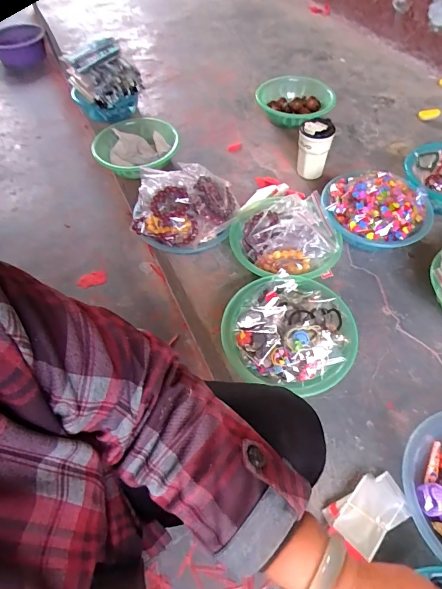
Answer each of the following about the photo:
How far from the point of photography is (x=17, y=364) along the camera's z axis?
0.708 feet

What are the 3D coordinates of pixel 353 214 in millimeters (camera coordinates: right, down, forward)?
(295, -179, 826)

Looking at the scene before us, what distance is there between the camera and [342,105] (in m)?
1.288

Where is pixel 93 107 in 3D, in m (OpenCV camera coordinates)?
(-0.429, -0.630, 1.254)

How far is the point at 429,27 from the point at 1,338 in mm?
1622

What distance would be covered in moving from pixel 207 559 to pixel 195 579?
3.8 centimetres

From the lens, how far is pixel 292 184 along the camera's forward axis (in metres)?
1.036

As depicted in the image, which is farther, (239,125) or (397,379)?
(239,125)

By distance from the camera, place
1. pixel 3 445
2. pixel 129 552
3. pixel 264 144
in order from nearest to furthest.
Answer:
pixel 3 445
pixel 129 552
pixel 264 144

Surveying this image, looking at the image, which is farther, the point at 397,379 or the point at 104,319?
the point at 397,379

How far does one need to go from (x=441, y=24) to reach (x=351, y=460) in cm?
141.3

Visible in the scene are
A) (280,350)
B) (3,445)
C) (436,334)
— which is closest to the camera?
(3,445)

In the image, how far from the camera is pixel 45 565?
0.234 meters

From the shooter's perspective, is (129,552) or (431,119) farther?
(431,119)

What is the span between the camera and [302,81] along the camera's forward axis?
1153mm

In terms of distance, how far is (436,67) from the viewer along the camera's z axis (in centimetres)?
131.7

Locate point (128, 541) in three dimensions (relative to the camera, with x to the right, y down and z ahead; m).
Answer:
(-0.091, 0.243, 0.366)

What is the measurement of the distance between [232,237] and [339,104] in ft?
2.622

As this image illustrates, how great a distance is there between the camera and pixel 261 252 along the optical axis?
80.4 cm

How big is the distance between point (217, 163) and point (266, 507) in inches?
37.51

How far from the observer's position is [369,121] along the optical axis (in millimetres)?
1180

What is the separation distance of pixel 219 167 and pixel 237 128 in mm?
204

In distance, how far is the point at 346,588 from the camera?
0.270 m
